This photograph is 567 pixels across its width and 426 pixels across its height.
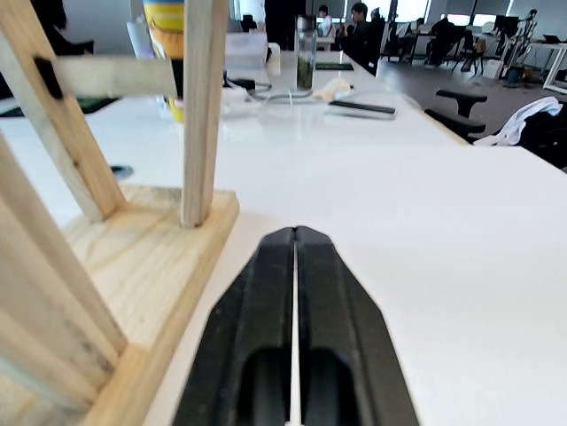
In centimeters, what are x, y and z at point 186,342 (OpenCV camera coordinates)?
(-6.5, 7.5, 17.4)

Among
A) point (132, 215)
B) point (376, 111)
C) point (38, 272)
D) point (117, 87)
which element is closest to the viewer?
point (38, 272)

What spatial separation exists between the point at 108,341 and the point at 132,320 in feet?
0.09

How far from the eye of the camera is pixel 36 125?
19.0 cm

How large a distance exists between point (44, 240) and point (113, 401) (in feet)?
0.27

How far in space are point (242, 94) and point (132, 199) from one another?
0.54 meters

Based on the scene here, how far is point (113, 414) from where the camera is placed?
4.77 inches

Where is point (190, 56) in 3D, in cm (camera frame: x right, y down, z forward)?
(-5.8, -10.2, 16.2)

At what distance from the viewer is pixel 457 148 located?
0.43 meters

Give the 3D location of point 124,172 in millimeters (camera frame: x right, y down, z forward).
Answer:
(-221, -73, 367)

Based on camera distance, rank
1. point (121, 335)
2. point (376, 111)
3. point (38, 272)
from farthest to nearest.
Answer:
point (376, 111), point (121, 335), point (38, 272)

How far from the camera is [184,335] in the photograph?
178mm

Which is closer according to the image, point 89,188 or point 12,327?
point 12,327

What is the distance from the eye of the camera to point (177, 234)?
22.2 cm

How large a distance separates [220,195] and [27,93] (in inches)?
5.94

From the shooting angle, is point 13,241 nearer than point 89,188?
Yes

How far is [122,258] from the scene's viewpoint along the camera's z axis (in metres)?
0.20

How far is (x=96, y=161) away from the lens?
22.7cm

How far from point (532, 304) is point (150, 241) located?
292 mm

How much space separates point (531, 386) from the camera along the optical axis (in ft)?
0.49

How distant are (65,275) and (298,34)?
35.00 inches

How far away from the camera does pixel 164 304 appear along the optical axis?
16.8 centimetres
